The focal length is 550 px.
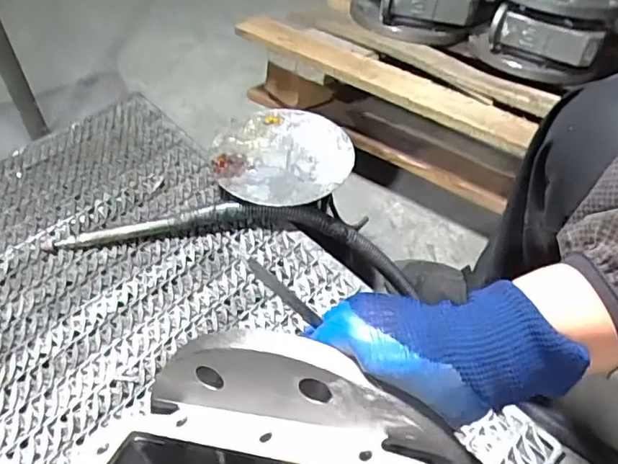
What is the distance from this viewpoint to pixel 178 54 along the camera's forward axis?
43.43 inches

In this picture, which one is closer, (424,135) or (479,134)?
(479,134)

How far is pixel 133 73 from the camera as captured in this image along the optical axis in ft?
3.996

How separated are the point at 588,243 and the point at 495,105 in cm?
55.6

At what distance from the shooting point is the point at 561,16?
783mm

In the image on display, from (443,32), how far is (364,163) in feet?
0.817

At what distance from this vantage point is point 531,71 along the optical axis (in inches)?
33.43

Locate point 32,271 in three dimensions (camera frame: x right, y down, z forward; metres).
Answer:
(-0.293, 0.042, 0.581)

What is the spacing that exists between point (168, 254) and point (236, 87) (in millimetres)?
600

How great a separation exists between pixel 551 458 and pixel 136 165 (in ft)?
1.793

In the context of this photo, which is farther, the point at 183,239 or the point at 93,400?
the point at 183,239

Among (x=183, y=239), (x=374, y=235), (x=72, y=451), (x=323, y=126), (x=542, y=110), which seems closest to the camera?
(x=72, y=451)

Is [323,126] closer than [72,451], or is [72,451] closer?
[72,451]

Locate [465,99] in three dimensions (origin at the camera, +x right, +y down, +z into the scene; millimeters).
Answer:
(221, -187, 773)

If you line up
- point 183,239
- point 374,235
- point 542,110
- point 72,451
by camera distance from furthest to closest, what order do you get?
point 374,235 → point 542,110 → point 183,239 → point 72,451

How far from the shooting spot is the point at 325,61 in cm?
79.2

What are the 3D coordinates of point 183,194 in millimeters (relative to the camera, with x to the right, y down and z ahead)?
(-151, -45, 659)

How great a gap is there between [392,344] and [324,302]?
29.8 cm

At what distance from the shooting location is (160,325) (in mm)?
544

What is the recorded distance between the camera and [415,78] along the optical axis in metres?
0.806

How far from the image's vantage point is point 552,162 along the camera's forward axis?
1.236 feet

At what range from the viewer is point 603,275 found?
0.878ft

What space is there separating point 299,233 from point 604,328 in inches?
15.12
